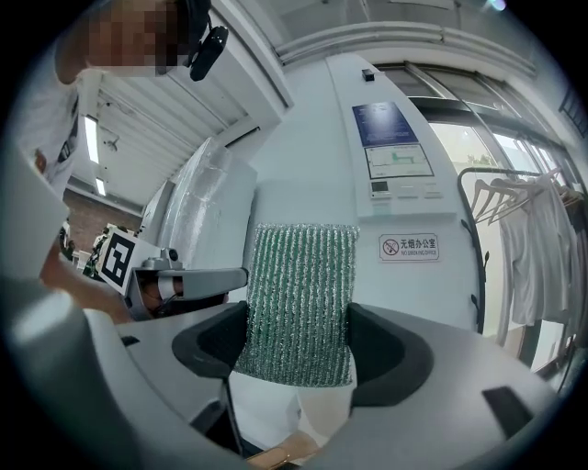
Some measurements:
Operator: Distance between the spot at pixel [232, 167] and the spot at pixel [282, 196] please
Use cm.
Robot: Just about 32.0 cm.
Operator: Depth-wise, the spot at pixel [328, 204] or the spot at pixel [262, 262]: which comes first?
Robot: Looks like the spot at pixel [262, 262].
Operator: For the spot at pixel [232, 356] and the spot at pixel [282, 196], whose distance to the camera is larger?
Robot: Probably the spot at pixel [282, 196].
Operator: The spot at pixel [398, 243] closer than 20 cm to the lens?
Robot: Nope
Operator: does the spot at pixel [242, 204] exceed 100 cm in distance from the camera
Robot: Nope
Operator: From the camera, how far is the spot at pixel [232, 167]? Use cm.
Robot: 66.5 cm.
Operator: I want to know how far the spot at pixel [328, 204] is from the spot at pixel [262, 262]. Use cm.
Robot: I get 61.0 cm.
